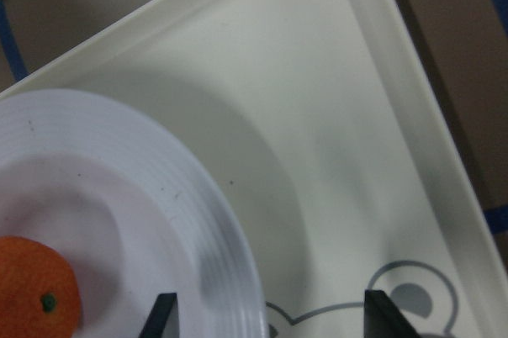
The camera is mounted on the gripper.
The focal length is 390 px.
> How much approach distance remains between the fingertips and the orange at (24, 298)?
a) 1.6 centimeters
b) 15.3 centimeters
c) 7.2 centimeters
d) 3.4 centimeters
a
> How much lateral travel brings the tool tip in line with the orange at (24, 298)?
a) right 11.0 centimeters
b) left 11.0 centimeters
b
